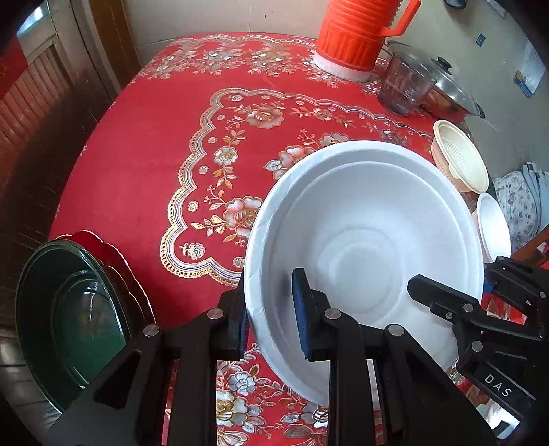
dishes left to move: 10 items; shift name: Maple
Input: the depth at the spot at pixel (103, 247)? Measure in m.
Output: 0.136 m
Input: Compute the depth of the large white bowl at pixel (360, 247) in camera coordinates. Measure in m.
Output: 0.138 m
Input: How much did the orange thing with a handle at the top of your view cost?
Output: I can't tell its price.
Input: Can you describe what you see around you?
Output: I see a table covered with a red cloth decorated with flowers and a scalloped border. A large white bowl is tilted near my black gripper fingers, and a dark green round container is on the left. Toward the back are an orange vessel with a handle, a glass container, a lidded metal pot and some smaller pale containers.
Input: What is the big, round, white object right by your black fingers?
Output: It's a large white bowl.
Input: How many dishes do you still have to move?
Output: 10 items
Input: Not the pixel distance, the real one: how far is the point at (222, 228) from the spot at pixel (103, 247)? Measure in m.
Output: 0.114 m
